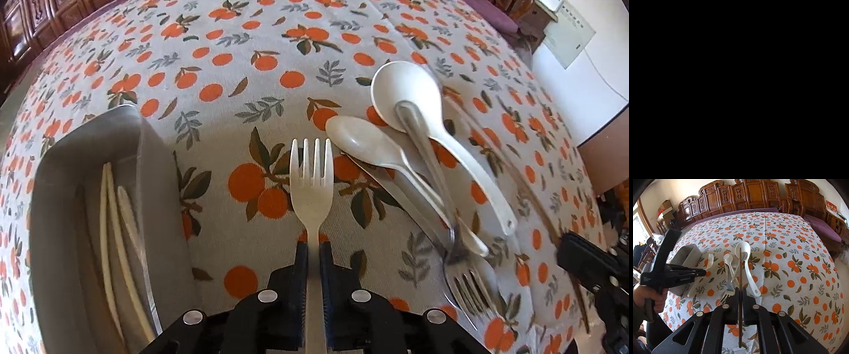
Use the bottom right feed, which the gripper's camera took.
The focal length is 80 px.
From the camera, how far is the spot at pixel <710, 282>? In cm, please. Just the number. 22.9
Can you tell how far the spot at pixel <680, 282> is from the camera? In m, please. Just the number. 0.120
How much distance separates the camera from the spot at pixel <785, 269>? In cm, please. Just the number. 20.4
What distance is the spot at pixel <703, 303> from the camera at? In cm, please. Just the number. 19.5
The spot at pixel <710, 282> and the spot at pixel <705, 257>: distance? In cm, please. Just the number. 12.6
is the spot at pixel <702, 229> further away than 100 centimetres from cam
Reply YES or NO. NO.
